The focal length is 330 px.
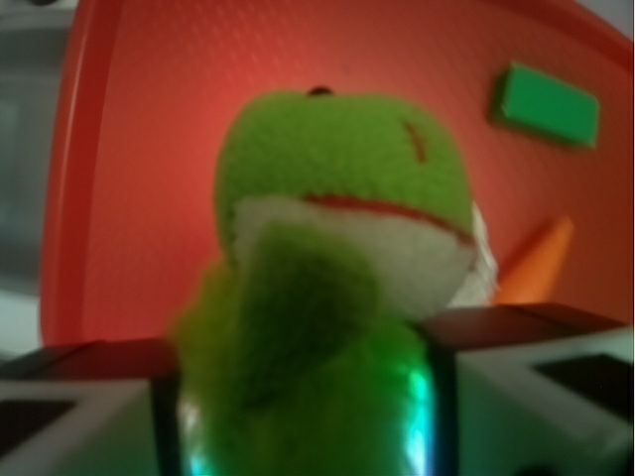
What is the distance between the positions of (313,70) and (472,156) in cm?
10.2

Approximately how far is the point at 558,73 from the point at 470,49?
5.8 centimetres

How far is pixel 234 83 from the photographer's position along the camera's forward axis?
0.175 metres

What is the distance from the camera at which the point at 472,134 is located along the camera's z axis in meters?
0.181

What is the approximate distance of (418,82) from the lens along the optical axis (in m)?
0.177

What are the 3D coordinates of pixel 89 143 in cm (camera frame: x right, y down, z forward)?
(-11.6, -5.5, 17.3)

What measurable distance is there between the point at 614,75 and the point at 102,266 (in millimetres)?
337

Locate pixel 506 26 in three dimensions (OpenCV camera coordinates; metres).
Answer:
(0.119, -0.126, 0.175)

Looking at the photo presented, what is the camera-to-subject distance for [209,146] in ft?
0.585

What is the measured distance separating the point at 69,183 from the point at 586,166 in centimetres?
30.1

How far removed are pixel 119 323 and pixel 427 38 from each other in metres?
0.240

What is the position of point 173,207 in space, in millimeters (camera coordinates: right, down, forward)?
(-72, -20, 181)

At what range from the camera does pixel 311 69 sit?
17.5cm

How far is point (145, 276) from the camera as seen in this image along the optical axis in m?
0.185

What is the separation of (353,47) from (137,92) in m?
0.121

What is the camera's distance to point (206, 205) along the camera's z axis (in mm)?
182

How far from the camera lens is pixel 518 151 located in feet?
0.602

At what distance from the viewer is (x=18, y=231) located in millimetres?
190
